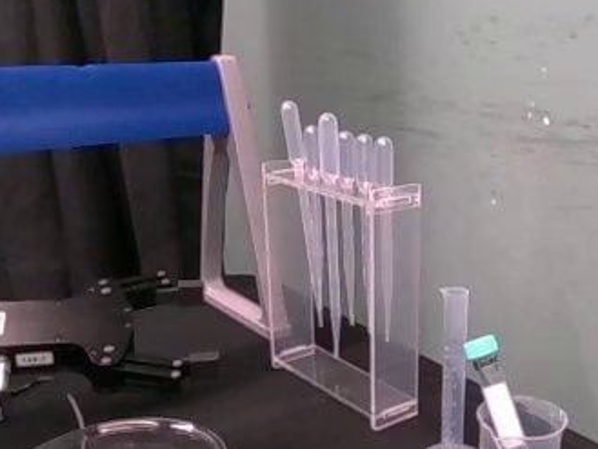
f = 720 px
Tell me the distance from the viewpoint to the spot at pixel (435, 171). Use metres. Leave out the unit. 1.072
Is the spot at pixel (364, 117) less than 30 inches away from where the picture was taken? Nope
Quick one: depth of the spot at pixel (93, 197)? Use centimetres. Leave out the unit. 117.6
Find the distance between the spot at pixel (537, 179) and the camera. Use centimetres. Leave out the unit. 89.4
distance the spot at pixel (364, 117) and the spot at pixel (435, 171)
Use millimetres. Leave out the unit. 195
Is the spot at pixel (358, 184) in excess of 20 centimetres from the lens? Yep
